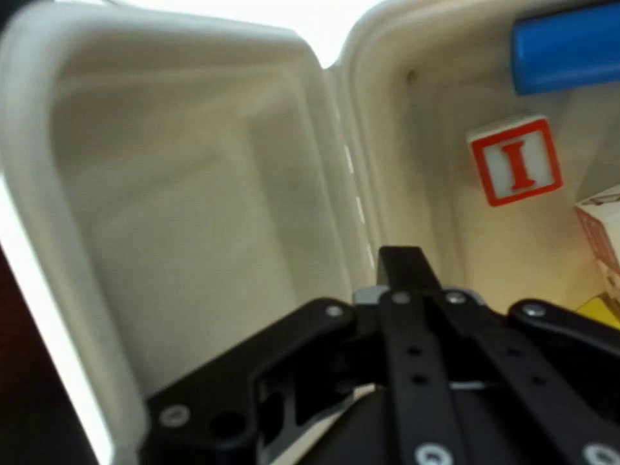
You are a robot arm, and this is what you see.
est. distance the spot at pixel (502, 433) to the blue cylinder @ (609, 45) (metres) = 0.187
farthest of the blue cylinder @ (609, 45) and the spot at pixel (500, 427) = blue cylinder @ (609, 45)
est. distance the spot at pixel (152, 443) to the spot at pixel (500, 427) (metres) = 0.061
nearer the camera, the spot at pixel (427, 345) or the spot at pixel (472, 301) = spot at pixel (427, 345)
the spot at pixel (524, 398) camera range (metres) = 0.083
the spot at pixel (250, 429) distance to camera (metres) = 0.088
